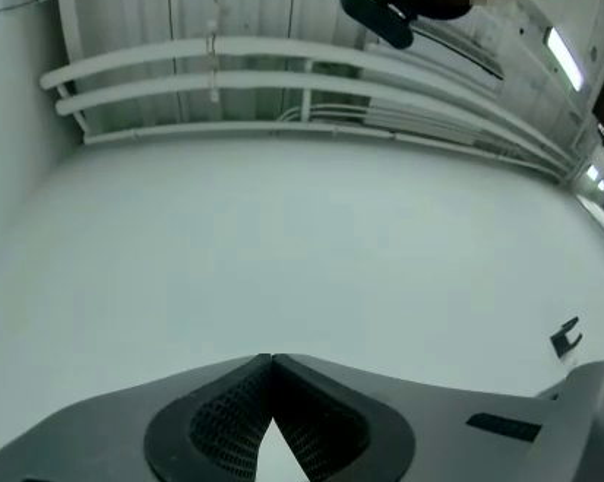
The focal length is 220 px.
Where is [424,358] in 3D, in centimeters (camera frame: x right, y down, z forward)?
(30.6, 27.9, 47.7)

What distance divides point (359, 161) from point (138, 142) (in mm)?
1197

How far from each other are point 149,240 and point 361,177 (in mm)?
895

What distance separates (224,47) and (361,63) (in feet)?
2.230

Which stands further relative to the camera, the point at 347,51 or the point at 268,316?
the point at 347,51

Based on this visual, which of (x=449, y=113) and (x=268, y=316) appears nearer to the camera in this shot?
(x=268, y=316)

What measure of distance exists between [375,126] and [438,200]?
65.4cm

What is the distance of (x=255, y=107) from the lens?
1.300 metres

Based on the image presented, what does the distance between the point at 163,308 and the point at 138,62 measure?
107.5cm

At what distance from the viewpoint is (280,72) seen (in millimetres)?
933

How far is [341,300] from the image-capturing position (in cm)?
54.3

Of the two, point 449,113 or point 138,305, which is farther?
point 449,113

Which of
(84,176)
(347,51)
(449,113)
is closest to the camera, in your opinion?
(84,176)

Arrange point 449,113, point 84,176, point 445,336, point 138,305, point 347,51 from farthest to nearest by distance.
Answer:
1. point 449,113
2. point 347,51
3. point 84,176
4. point 445,336
5. point 138,305

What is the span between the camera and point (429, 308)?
0.579 m

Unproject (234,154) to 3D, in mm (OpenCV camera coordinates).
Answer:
(-304, -412, 960)

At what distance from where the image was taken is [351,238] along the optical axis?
70.4cm

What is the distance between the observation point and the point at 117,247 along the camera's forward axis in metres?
0.498

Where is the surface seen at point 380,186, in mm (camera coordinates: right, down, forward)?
(358, -245, 979)

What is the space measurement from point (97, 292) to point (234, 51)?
1092mm

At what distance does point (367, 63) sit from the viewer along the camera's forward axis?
0.977 metres

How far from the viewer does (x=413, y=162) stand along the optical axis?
1272 millimetres

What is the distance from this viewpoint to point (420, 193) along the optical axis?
3.344 ft
